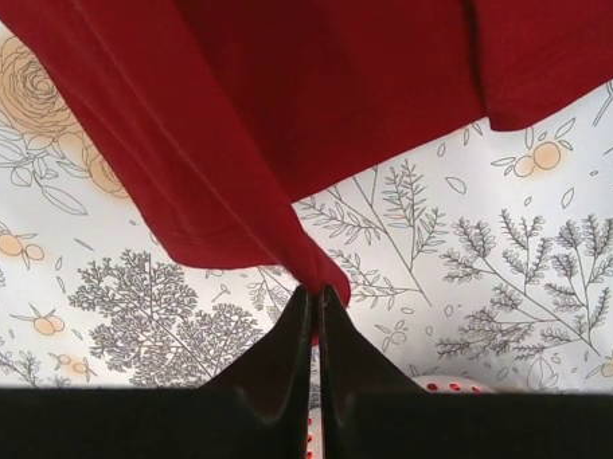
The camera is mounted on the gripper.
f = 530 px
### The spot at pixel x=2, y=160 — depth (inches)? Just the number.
9

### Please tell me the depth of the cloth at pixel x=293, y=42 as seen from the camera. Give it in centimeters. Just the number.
19

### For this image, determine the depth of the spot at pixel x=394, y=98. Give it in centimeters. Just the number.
20

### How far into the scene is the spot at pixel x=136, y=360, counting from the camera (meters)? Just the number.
0.27

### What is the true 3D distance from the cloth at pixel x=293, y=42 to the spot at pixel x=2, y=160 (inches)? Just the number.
5

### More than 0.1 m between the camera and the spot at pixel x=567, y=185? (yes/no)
yes

